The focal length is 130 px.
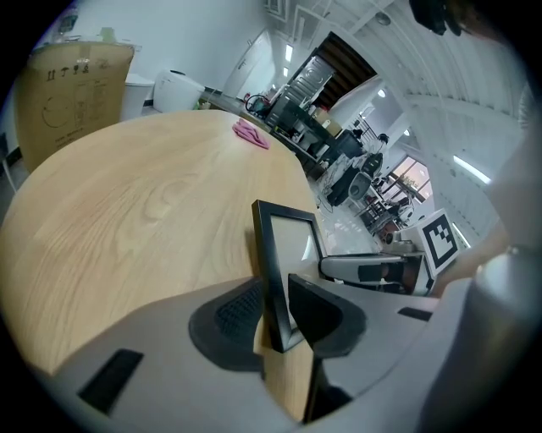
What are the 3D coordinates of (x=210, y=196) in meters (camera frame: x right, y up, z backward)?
(-0.085, 0.024, -0.161)

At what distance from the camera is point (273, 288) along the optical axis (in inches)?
4.11

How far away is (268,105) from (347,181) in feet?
7.633

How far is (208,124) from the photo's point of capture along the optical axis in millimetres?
310

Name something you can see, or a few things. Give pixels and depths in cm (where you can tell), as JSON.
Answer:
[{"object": "cardboard box", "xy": [76, 84]}, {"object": "pink cloth", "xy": [252, 134], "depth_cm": 42.0}]

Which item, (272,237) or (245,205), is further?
(245,205)

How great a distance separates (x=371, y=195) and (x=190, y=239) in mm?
3490

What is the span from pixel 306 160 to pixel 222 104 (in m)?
1.935

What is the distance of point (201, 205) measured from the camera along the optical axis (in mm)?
144

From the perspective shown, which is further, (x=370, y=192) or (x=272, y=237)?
(x=370, y=192)

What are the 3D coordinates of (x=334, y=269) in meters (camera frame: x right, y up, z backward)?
(0.074, -0.068, -0.143)

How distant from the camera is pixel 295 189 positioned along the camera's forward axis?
1.141 ft

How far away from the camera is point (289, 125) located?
218.0 centimetres

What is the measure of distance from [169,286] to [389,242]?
26.5 cm

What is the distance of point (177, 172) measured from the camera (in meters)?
0.149

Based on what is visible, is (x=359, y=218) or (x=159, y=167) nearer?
(x=159, y=167)

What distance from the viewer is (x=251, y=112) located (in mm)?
2375

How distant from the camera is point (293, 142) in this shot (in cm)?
187.5
